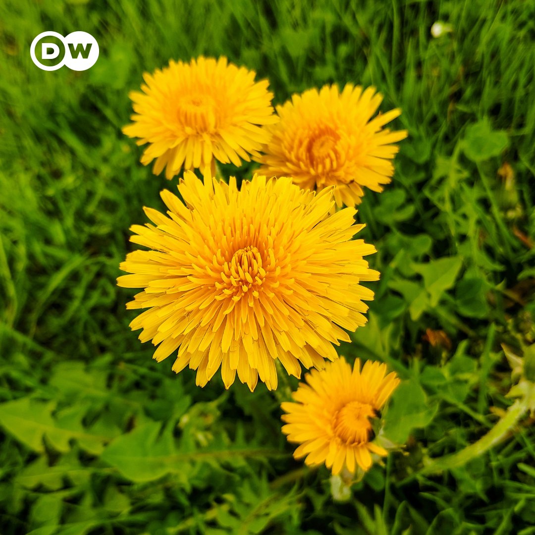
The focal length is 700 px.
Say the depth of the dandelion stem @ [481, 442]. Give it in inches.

around 6.4 inches

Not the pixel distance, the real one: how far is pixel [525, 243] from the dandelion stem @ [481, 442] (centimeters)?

around 5.9 centimeters

